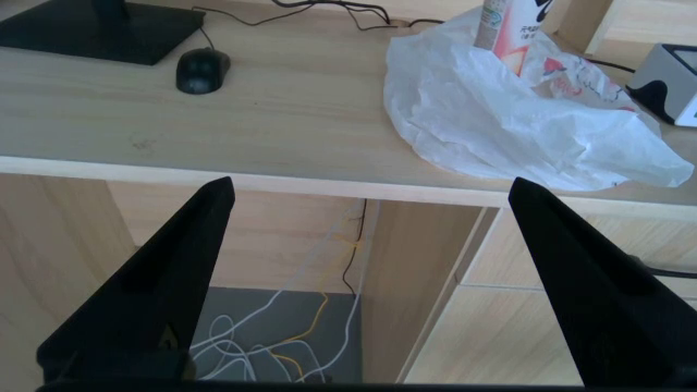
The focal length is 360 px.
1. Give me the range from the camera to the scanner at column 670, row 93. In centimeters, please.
Maybe 46.4 cm.
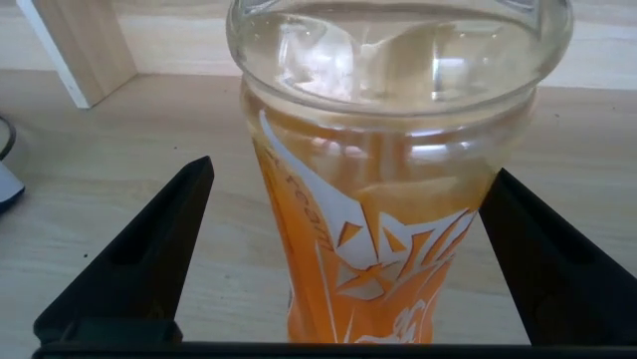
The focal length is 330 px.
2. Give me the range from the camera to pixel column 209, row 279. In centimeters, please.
Maybe 20.5 cm.
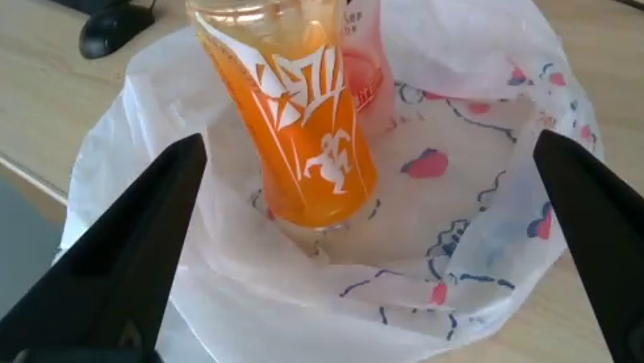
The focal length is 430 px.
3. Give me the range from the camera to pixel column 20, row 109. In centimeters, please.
Maybe 39.0 cm.
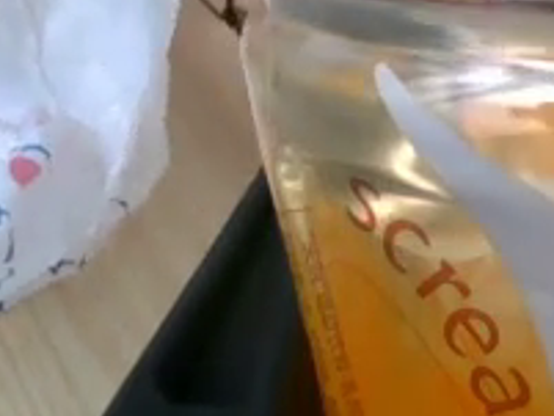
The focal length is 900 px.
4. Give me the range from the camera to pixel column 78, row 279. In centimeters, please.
Maybe 34.6 cm.
